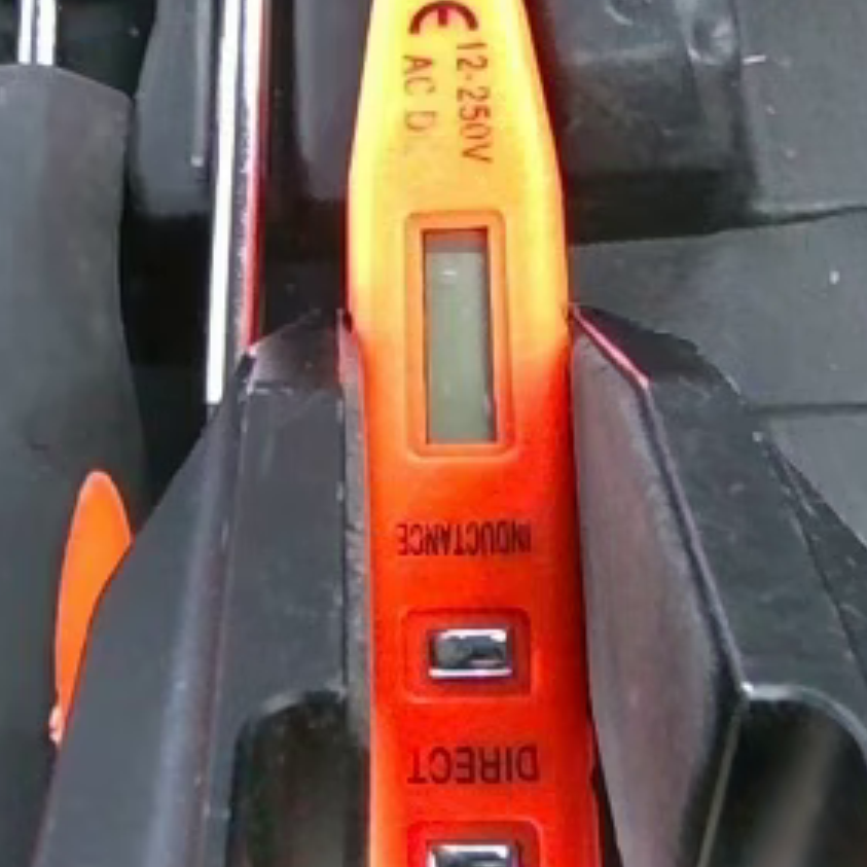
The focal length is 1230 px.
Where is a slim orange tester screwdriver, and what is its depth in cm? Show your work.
Position in the image: (445, 316)
Opposite edges: (349, 284), (565, 278)
Size in pixels = √((565 - 349)² + (284 - 278)²) = 216 px
Real size ≈ 1.7 cm
Distance from the camera = focal length · real size / size in pixels = 1230 · 1.7 / 216 = 9.7 cm
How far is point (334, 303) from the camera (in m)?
0.120
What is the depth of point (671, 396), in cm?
7.9
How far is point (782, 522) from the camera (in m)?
0.068
